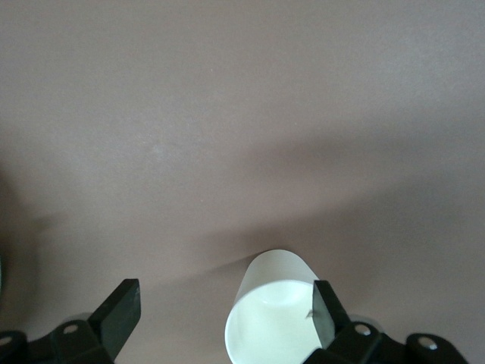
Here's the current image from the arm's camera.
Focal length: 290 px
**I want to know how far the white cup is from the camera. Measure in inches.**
Looks like 10.4 in.

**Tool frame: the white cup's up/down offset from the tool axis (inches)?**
Moving 1.9 in down aligns it.

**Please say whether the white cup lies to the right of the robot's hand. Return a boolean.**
True

